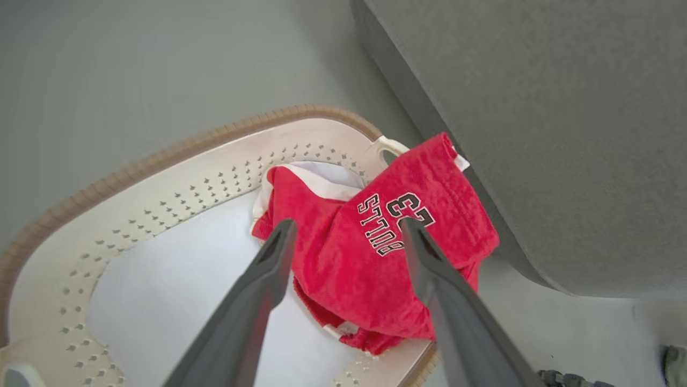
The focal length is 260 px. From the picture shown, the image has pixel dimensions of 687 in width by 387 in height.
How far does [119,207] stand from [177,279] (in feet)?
0.277

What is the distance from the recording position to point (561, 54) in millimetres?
205

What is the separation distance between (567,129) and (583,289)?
20.2 cm

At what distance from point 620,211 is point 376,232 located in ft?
0.729

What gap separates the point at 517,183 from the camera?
0.279 meters

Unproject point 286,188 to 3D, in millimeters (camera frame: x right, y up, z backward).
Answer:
(-52, 15, -242)

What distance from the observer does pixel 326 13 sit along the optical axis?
0.474 m

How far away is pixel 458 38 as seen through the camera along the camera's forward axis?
0.839 feet

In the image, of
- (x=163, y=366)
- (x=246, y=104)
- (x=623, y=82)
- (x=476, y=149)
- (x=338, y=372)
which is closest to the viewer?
(x=623, y=82)

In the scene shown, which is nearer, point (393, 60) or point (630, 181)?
point (630, 181)

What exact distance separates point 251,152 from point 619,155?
1.046 ft

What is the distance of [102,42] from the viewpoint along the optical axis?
0.325 m

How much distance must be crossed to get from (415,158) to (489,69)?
142mm

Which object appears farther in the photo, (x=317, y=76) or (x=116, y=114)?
(x=317, y=76)

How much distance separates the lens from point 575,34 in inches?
7.63

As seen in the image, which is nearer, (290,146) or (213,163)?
(213,163)

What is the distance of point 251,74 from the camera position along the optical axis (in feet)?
1.284

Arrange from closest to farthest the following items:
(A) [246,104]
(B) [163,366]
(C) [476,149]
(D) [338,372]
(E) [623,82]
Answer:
(E) [623,82]
(B) [163,366]
(D) [338,372]
(C) [476,149]
(A) [246,104]

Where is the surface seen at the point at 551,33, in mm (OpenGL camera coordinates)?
(171, 140, -204)

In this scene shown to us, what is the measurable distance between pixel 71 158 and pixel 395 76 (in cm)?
39.8

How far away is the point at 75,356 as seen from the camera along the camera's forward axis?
0.597 ft

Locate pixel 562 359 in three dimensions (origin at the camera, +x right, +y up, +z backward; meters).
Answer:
(0.381, -0.269, -0.432)

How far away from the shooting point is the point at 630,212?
216mm
